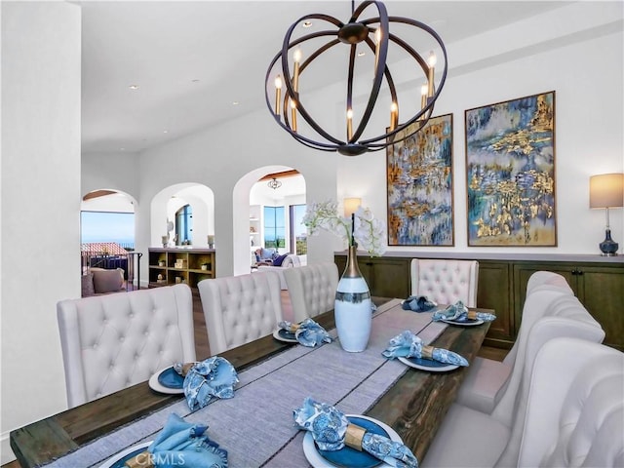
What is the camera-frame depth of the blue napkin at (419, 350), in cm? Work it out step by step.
Edge pixels: (382, 353), (468, 362)
Real size across the line of sight: about 33.4 cm
Size in the image = sqrt((468 - 382)^2 + (362 - 353)^2) = 86 px
Focal length: about 340 px
Distance from the camera = focal length * real size / size in the image = 340 * 33.4 / 86 = 132.0 cm
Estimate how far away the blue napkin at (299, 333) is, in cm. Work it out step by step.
Edge pixels: (278, 326), (332, 338)
Real size across the line of sight: about 25.6 cm
Size in the image = sqrt((332 - 278)^2 + (338 - 326)^2) = 55 px
Distance from the camera = focal length * real size / size in the image = 340 * 25.6 / 55 = 158.3 cm
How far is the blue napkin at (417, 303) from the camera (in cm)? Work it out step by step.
Edge pixels: (401, 304), (436, 304)
Real size across the line of sight: about 22.4 cm
Size in the image = 436 - 401 = 35 px
Distance from the camera = focal length * real size / size in the image = 340 * 22.4 / 35 = 217.6 cm
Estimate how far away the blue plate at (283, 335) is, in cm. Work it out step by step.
Edge pixels: (272, 333), (297, 341)
Real size across the line of sight: about 12.3 cm
Size in the image = sqrt((297 - 272)^2 + (341 - 333)^2) = 26 px
Distance from the camera = focal length * real size / size in the image = 340 * 12.3 / 26 = 160.8 cm
